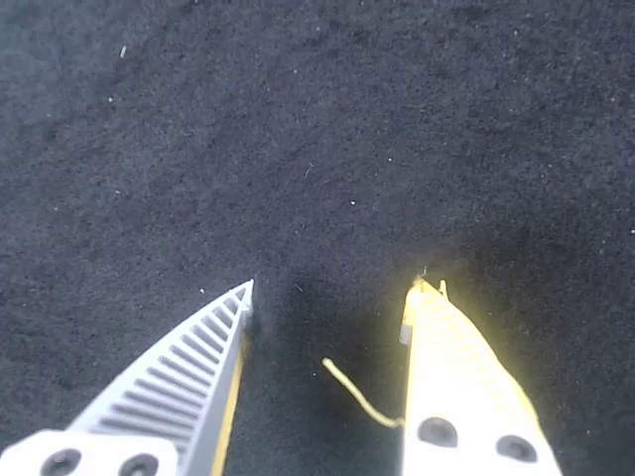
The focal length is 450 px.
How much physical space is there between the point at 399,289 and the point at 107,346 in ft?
0.322

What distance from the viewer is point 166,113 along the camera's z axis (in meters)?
0.142

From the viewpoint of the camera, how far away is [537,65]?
0.480 feet

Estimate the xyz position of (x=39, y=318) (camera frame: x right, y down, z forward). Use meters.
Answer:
(-0.086, 0.028, 0.147)

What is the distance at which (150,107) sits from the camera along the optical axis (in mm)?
141

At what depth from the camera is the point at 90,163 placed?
0.142 meters

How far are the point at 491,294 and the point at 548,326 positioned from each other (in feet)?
0.078

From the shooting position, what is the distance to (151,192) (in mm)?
144

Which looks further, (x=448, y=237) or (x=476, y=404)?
(x=448, y=237)

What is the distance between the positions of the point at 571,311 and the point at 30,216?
7.18 inches

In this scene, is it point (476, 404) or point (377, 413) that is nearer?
point (476, 404)

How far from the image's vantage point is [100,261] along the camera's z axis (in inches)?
5.73

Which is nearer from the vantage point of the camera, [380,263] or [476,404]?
[476,404]

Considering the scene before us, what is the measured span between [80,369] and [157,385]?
3.01 inches

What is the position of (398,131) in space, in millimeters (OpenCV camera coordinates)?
(30, -32, 146)

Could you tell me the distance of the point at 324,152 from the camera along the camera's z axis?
5.72 inches

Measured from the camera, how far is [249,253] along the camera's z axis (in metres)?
0.148

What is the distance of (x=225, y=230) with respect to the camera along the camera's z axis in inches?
5.76

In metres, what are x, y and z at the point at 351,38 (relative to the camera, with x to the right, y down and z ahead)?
(0.014, -0.061, 0.142)

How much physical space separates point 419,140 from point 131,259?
0.331 feet

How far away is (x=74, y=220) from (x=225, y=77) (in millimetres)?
66
